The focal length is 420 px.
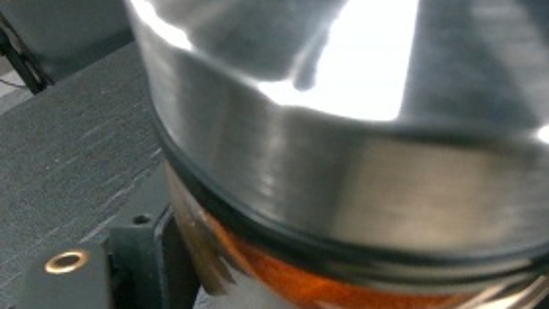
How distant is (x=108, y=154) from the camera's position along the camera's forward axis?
0.219 meters

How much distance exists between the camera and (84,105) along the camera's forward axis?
0.241 m

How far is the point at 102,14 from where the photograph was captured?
0.889m

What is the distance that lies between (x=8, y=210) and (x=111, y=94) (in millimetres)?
80

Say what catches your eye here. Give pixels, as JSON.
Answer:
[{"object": "jar", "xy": [405, 107]}]

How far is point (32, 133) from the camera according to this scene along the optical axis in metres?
0.231

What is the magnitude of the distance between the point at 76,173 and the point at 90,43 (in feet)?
2.323

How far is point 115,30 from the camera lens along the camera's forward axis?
2.802 feet

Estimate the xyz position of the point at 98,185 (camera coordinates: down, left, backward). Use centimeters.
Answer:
(1.5, 8.4, -20.8)

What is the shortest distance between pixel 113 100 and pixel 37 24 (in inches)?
30.96

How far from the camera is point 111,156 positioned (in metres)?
0.218

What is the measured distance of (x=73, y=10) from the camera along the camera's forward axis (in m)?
0.904

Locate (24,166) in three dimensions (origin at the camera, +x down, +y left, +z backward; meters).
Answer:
(0.006, 0.125, -0.219)

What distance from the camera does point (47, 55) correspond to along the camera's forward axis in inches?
32.47
